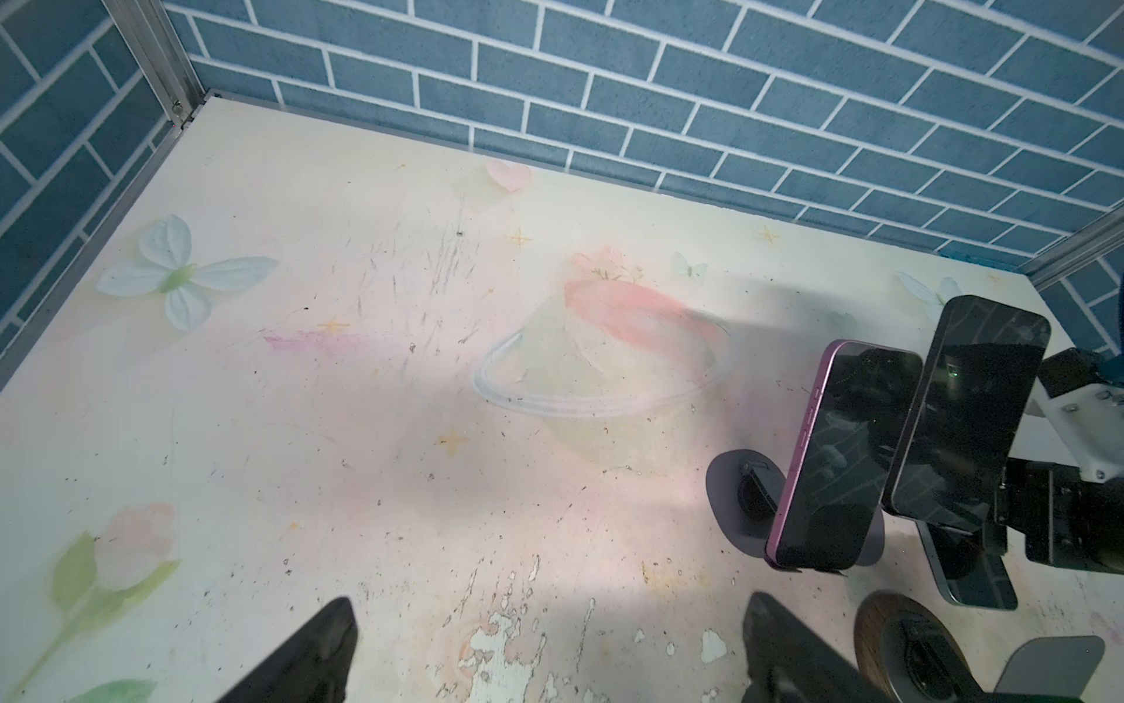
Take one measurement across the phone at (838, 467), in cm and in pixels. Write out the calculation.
Physical size ≈ 14.4 cm
Edge pixels: (808, 567), (877, 346)
Size in pixels = √((877 - 808)² + (567 - 346)²) = 232 px
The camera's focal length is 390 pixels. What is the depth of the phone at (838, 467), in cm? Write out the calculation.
Depth = focal length × physical size / size in pixels = 390 × 14.4 / 232 = 24.2 cm
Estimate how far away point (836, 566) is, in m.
0.276
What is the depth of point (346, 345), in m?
0.326
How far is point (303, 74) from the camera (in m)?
0.441
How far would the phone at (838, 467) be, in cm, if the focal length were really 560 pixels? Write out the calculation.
Depth = focal length × physical size / size in pixels = 560 × 14.4 / 232 = 34.8 cm
